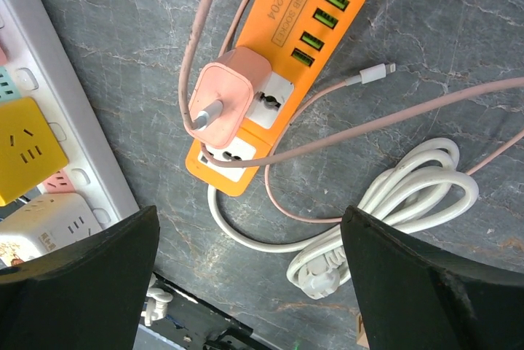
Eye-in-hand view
Measuring how far the yellow cube adapter near [4, 154] is from the orange USB hub near [294, 30], with the tape's end hooked on the yellow cube adapter near [4, 154], which way does the tape run across the photo: left or right? Return JSON.
Answer:
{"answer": "right"}
Would the claim 'the yellow cube adapter near [4, 154] sits to the left of the plug near [232, 80] from the camera's view' be accurate? Return JSON.
Answer:
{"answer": "yes"}
